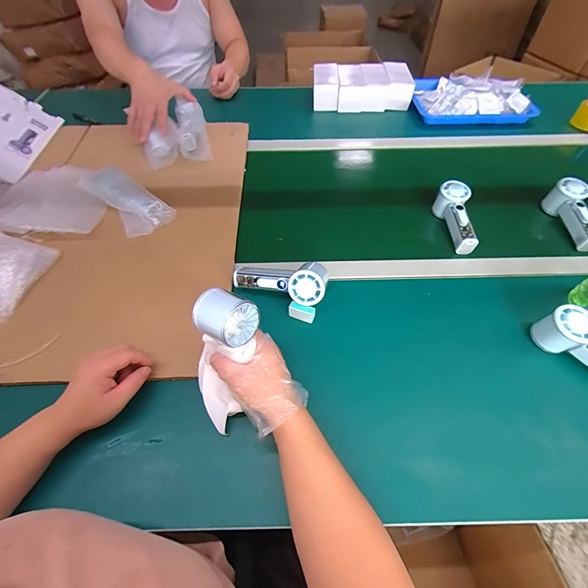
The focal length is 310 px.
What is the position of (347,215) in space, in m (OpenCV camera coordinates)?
(0.117, -0.171, 0.673)

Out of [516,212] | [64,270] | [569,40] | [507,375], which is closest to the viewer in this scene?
[507,375]

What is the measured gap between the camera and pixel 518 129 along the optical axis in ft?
2.821

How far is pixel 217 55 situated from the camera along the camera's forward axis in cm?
117.3

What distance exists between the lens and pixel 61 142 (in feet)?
2.456

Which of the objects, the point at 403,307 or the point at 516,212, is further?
the point at 516,212

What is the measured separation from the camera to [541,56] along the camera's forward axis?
1600 mm

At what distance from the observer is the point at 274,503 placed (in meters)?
0.364

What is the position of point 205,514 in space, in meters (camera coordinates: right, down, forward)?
(-0.105, 0.260, 0.363)

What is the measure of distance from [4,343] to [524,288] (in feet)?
2.726

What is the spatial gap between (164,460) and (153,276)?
0.981 ft

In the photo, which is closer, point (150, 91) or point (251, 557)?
point (251, 557)

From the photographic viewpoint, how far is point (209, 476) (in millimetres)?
388

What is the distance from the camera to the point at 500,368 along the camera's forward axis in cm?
47.2

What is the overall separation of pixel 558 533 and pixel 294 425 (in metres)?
0.563

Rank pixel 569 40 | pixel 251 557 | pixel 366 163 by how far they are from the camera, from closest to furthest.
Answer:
pixel 251 557 → pixel 366 163 → pixel 569 40

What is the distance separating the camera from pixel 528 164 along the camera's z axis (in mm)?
944

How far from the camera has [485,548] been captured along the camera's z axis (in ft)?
2.560

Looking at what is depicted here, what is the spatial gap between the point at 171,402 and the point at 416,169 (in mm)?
1037

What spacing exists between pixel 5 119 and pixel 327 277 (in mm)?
799

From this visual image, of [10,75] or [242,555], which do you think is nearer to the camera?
[242,555]

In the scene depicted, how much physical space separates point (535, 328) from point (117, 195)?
782mm

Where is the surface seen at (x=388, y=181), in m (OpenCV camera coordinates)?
(0.330, -0.395, 1.078)
